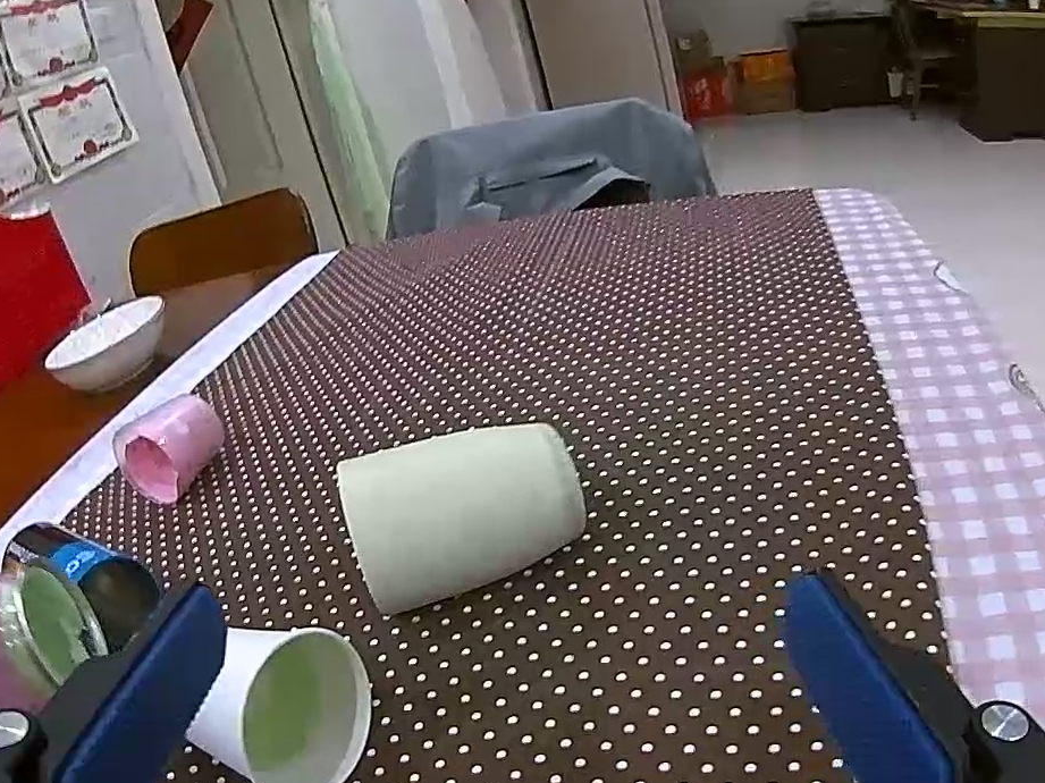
A lid slides in horizontally and hides the white paper cup at (447, 514) only after hiding the white strip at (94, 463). From which side of the image does it enter: left or right? left
Approaching the white strip to sweep it over to the white paper cup at (447, 514): come at it from the left or right, in camera terms? left
With fake shallow focus locked on the nearest part of the scene, which of the white paper cup at (447, 514) or the small pink cup at (163, 447) would look crisper? the white paper cup
